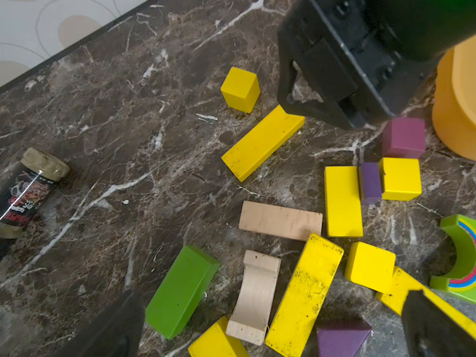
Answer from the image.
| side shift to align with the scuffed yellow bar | right: 2.4 cm |
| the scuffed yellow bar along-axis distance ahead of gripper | 7.8 cm |
